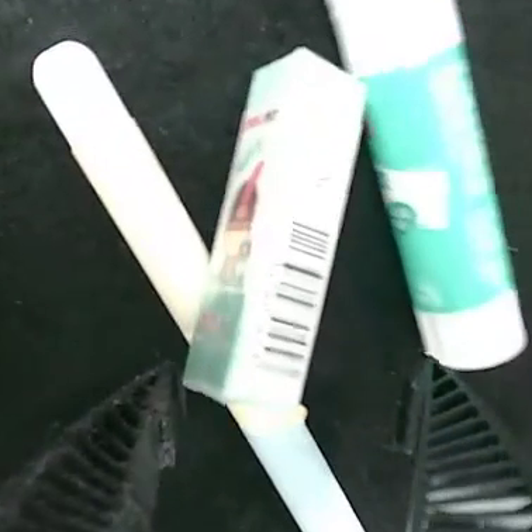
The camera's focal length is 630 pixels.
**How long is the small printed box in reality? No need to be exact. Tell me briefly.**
Around 58 millimeters, longest side.

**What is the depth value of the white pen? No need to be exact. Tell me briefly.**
Roughly 114 millimeters.

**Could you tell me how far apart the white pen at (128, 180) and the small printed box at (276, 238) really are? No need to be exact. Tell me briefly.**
Approximately 30 millimeters.

